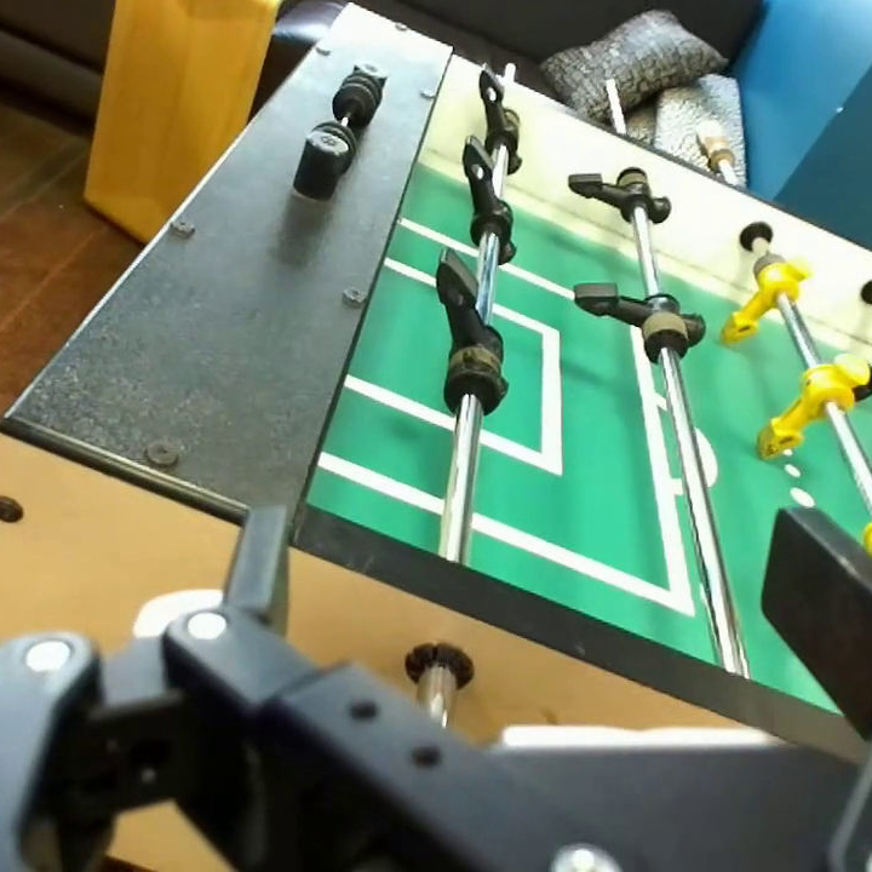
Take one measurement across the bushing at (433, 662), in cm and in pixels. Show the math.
Physical span: about 2.8 cm
Endpoints: (405, 658), (473, 668)
Apparent span = sqrt((473 - 405)^2 + (668 - 658)^2) = 69 px
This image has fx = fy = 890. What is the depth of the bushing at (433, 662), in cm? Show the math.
Depth = focal length * physical span / apparent span = 890 * 2.8 / 69 = 36.1 cm
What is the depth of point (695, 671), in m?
0.378
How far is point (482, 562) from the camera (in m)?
0.566
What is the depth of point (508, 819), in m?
0.074
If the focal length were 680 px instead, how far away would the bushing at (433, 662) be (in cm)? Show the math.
Depth = focal length * physical span / apparent span = 680 * 2.8 / 69 = 27.6 cm
